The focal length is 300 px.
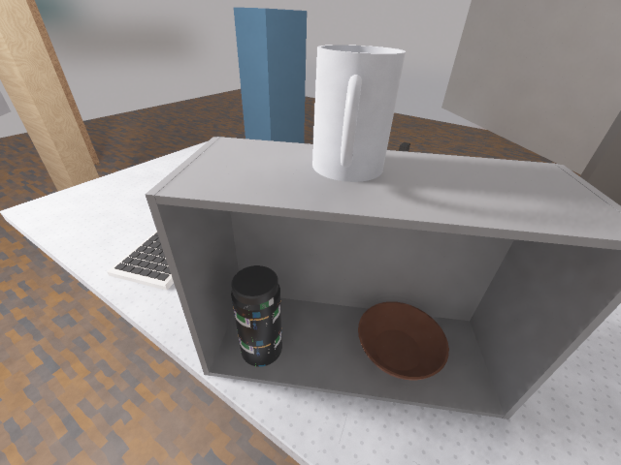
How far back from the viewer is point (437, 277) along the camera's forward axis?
0.470 m

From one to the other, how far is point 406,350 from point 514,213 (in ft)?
0.945

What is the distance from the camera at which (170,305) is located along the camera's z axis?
532mm

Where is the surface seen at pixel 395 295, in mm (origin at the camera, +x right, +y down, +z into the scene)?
(143, 107, 505)

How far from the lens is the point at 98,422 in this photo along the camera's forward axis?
43.78 inches

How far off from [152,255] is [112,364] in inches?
39.86

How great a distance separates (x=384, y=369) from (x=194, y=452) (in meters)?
1.009

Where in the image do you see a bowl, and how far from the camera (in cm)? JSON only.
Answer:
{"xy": [403, 340], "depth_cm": 47.6}

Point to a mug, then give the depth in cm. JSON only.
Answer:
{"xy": [371, 109], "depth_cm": 25.5}

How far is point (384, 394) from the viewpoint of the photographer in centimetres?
41.1

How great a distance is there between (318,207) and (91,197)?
2.746 ft

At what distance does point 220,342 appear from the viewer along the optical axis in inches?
18.25

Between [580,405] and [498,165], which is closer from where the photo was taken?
[498,165]

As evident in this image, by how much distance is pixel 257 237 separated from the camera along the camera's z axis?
0.469 m

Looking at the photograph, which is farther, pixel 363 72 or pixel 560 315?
pixel 560 315

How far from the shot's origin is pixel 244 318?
1.214 feet

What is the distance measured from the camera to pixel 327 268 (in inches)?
19.22

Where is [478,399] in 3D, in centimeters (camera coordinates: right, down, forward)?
(23.0, 22.9, 41.0)

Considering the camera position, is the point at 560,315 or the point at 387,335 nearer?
the point at 560,315

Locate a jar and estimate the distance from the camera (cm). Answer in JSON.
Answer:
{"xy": [257, 314], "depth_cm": 36.3}
